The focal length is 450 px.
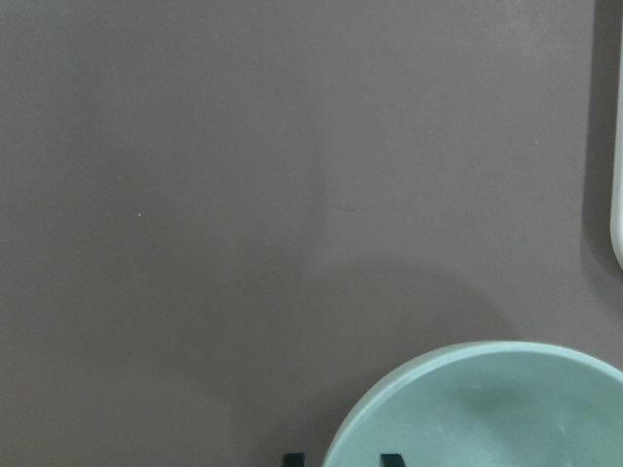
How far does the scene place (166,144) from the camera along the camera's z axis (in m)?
0.20

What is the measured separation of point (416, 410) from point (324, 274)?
69mm

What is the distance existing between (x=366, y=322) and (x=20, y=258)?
0.500 ft

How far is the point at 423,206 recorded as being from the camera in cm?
20.1

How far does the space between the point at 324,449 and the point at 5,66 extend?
0.713ft

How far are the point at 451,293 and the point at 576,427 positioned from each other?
7.4cm

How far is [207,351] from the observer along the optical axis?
19.7 cm

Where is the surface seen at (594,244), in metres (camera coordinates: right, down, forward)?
(0.127, 0.004, 0.203)

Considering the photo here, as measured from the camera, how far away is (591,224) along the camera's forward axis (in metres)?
0.20

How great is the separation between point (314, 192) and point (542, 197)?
10.2 cm

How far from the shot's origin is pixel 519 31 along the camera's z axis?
20.3 centimetres

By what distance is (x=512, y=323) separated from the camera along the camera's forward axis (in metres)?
0.20

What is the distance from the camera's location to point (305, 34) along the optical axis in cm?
20.0

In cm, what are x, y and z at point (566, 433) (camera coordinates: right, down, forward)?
(10.6, 8.3, 18.9)

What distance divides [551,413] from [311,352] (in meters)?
0.10

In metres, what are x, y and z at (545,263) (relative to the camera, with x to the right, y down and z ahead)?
(0.104, 0.012, 0.202)

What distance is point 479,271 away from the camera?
0.659ft

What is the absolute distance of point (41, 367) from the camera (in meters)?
0.20
